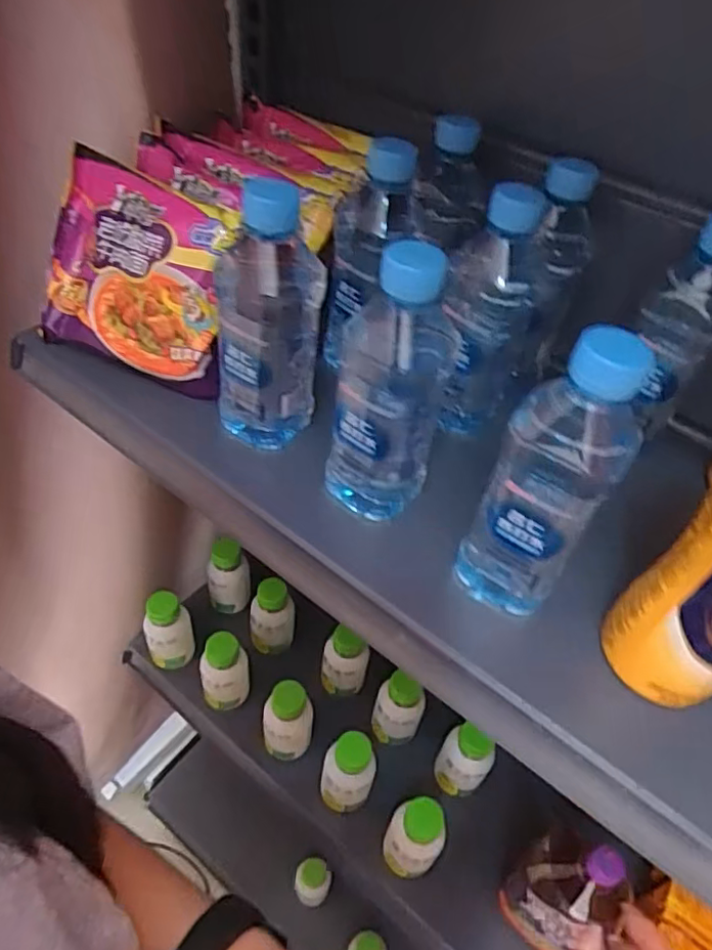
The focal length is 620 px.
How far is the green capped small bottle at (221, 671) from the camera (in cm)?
78.7
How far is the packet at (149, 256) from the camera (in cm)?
46.5
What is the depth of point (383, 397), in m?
0.345
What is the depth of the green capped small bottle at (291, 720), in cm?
75.6
